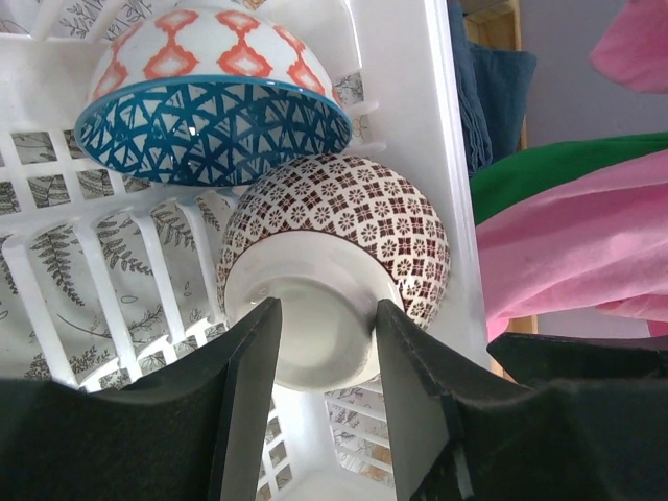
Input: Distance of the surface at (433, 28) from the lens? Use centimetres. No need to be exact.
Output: 17 cm
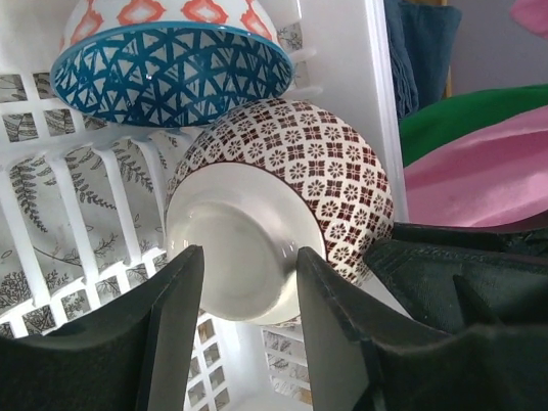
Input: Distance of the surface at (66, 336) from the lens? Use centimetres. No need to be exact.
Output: 7 cm
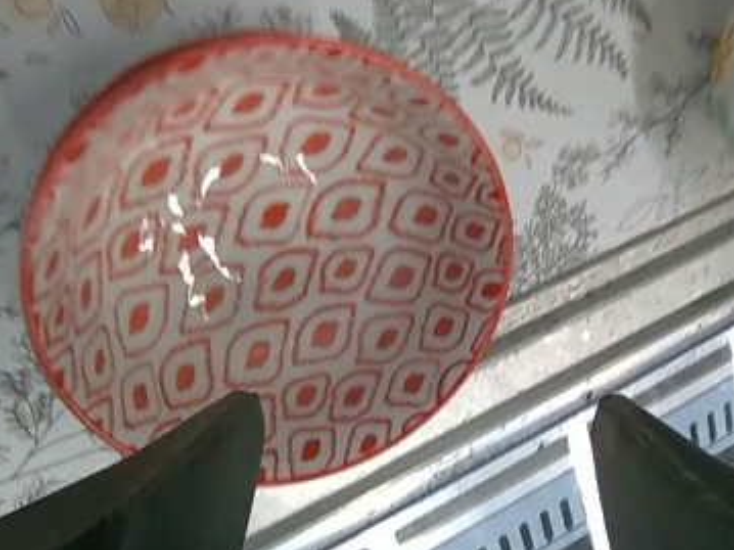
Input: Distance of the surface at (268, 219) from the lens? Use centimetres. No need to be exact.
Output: 24 cm
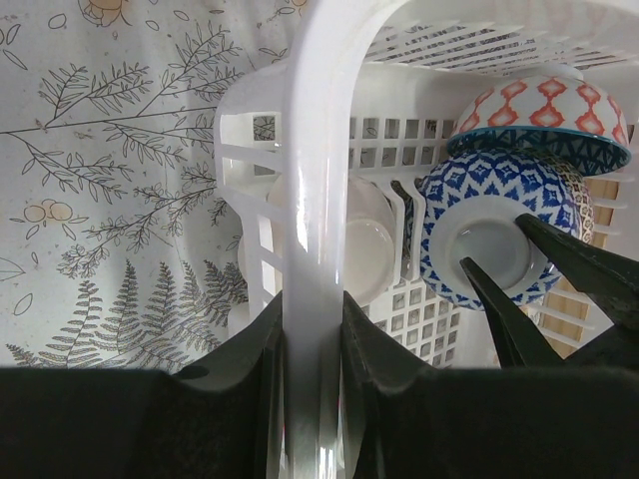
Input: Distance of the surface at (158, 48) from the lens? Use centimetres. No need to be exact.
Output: 19 cm
